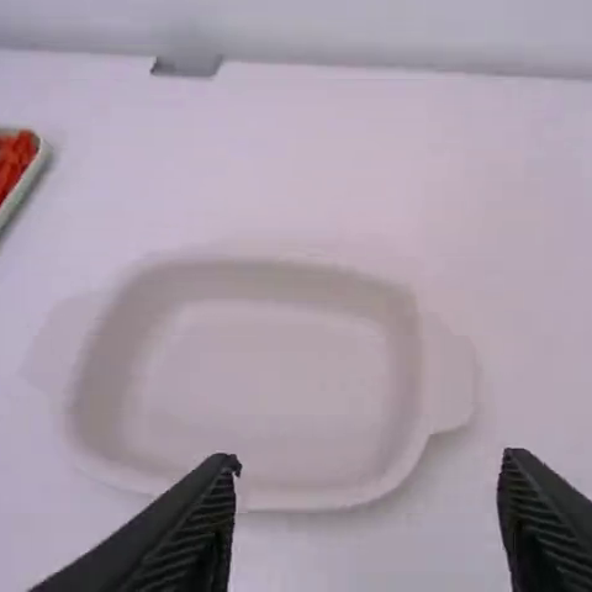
How far away along the pointing direction is the shallow white dish at column 312, row 370 from the gripper fingertips? Tell me briefly.
Answer: Close to 18 centimeters.
How much lateral travel brings the tool tip in line with the shallow white dish at column 312, row 370? Reply in plain English.
Answer: 4 centimeters to the left to line up with the shallow white dish at column 312, row 370.
